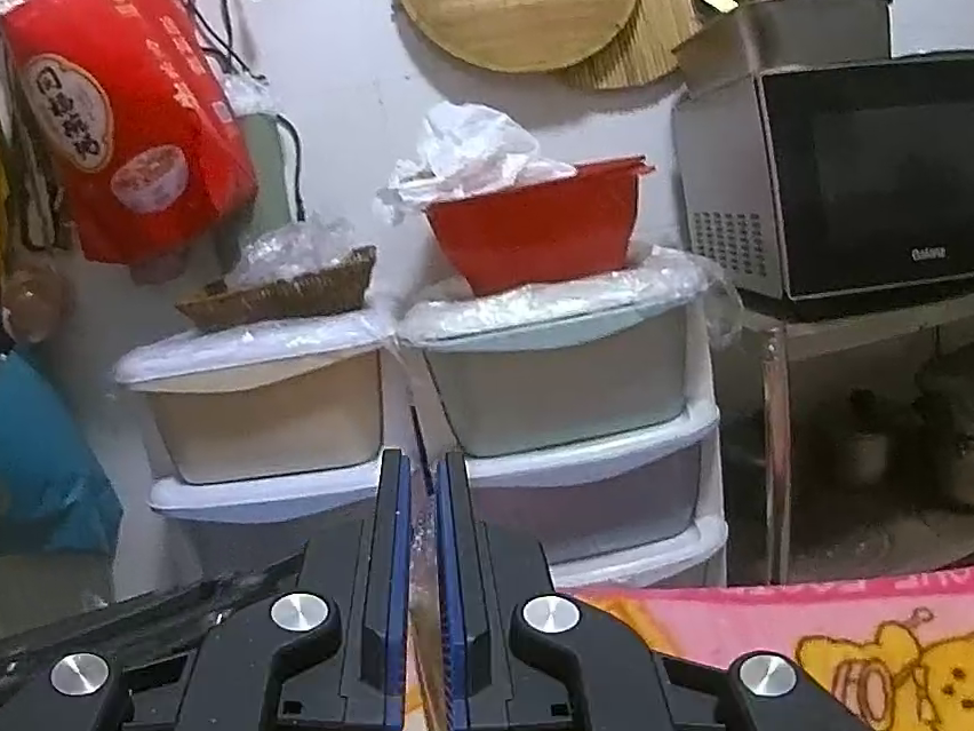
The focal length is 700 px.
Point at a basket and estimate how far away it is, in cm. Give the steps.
Position in the image: (335, 289)
Opposite edges: (190, 320), (371, 276)
Size in the image = sqrt((371 - 190)^2 + (320 - 276)^2) = 186 px
Actual size ≈ 23.1 cm
Depth = focal length * actual size / size in the image = 700 * 23.1 / 186 = 86.9 cm
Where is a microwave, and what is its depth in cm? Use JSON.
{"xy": [869, 176], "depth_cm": 67.1}
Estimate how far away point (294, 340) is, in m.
0.779
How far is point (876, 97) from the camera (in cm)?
65.1
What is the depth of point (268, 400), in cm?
80.1
